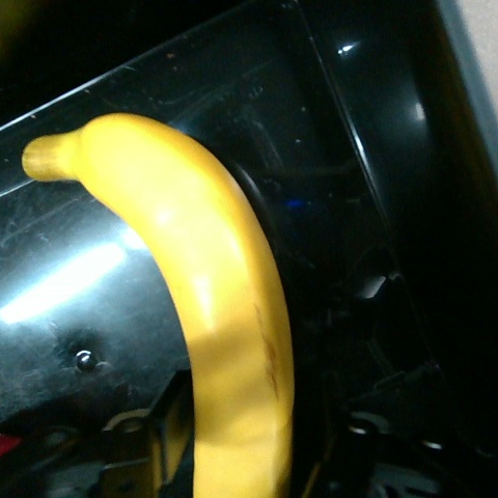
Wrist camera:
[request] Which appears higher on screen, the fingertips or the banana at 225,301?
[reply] the banana at 225,301
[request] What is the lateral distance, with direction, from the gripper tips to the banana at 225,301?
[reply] left: 6 mm
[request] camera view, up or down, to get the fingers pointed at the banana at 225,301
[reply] up
